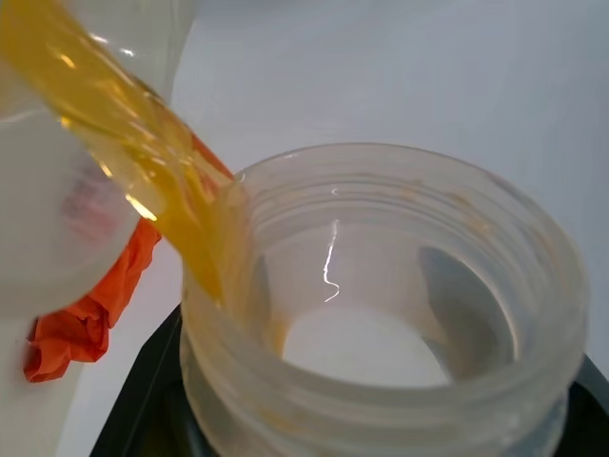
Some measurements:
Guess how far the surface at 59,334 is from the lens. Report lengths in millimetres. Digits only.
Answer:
400
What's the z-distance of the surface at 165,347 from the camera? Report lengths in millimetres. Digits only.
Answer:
73
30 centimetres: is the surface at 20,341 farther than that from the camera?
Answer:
Yes
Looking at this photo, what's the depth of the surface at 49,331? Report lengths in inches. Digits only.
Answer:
15.5
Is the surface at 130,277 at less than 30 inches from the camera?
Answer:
Yes
